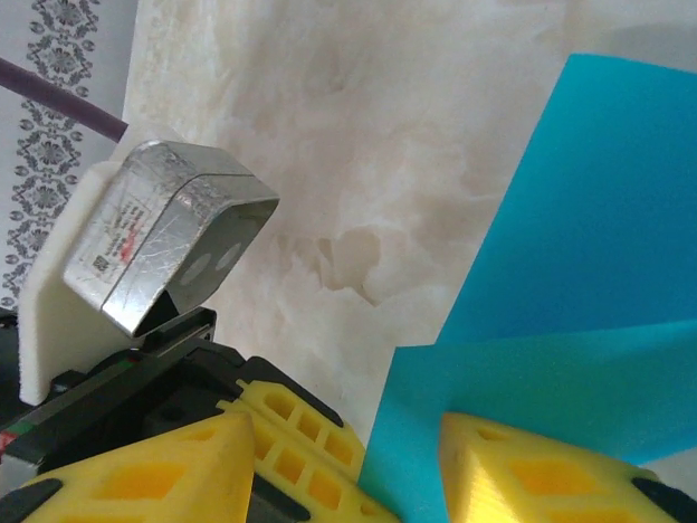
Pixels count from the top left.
Estimate, in the real 3D scene, the distance from the spot at pixel (316, 55) to the spot at pixel (333, 170). Measure in centimetres.
6.2

Relative to the spot at pixel (464, 427), how far back does the spot at pixel (316, 55) sit in centimetres?
12.8

depth of the spot at pixel (457, 144)
Measure in centimetres.
13.8

